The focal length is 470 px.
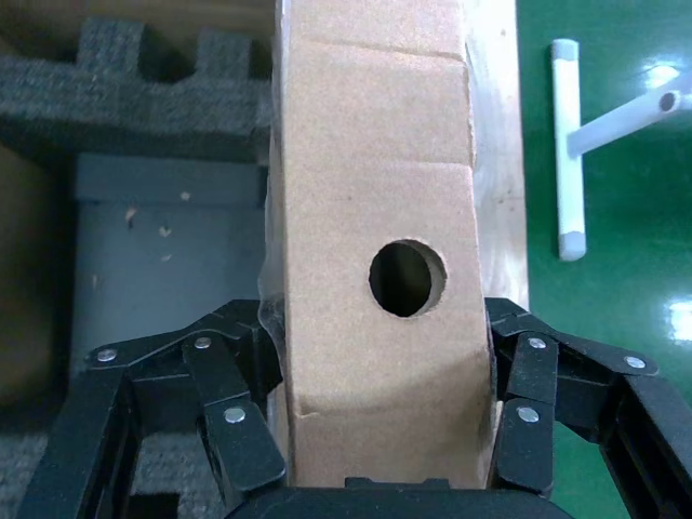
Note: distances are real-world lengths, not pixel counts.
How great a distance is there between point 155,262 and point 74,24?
0.200 metres

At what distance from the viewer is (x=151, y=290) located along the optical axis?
1.384ft

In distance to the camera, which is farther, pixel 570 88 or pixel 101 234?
pixel 570 88

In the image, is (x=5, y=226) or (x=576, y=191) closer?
(x=5, y=226)

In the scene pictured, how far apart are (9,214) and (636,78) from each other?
54.96 inches

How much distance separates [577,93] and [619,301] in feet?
1.778

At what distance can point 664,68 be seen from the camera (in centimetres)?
123.6

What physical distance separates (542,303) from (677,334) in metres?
0.404

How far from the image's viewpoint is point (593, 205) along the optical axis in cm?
121.1

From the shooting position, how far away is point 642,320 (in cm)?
122.7

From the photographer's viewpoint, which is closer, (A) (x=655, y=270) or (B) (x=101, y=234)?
(B) (x=101, y=234)

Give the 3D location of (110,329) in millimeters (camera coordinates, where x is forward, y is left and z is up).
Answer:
(414, 208, -62)

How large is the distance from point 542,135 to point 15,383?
118.0cm

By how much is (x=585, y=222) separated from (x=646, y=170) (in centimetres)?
22.8

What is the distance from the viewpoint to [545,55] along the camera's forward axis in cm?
117.9

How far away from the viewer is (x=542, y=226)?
118.3cm

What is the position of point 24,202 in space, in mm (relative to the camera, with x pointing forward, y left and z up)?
(385, 264, 47)

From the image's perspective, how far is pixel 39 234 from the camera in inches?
15.60

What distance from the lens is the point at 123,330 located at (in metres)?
0.415

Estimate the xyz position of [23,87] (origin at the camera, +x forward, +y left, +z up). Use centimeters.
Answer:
(33.8, 23.3, 12.4)

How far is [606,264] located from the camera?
121.2cm
